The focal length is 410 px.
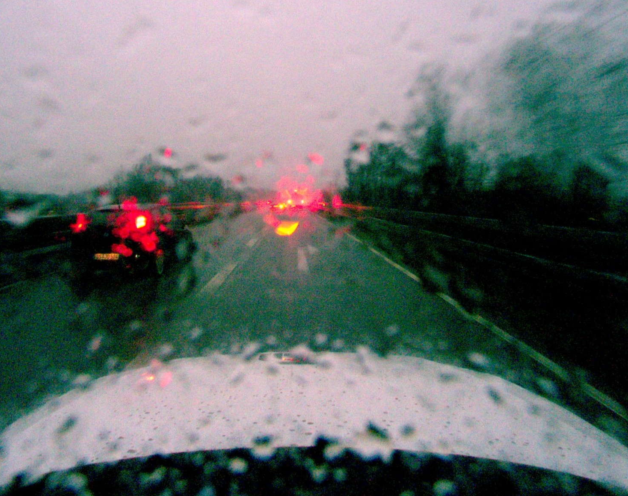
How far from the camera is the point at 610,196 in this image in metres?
11.4

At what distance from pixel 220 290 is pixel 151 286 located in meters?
1.19

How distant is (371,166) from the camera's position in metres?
41.4

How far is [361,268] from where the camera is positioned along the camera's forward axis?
8657 mm

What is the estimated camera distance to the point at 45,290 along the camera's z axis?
6335 millimetres

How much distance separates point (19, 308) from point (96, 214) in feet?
5.59

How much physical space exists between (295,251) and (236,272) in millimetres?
3230

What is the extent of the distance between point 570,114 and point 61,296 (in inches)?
503

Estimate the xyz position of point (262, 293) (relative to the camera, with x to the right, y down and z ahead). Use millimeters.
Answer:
(-840, 698, 6689)

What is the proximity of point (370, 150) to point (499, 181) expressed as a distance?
84.3 ft

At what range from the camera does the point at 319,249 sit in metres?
12.2

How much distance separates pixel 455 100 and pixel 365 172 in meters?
22.2

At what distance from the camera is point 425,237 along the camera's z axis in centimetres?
1026

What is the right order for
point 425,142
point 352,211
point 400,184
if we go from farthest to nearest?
point 400,184 > point 352,211 > point 425,142

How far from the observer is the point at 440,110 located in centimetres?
1950

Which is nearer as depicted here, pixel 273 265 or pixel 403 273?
pixel 403 273

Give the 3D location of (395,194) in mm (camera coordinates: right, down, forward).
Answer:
(5786, -3832, 30023)

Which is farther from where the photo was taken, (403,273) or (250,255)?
(250,255)

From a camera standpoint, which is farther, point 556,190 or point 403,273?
point 556,190

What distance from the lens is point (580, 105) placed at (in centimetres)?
1165

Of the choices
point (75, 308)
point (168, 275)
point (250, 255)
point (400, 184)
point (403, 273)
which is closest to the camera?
point (75, 308)

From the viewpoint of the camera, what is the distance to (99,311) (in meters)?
5.98

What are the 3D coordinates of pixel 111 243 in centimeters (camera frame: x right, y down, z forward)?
(-322, -7, 644)
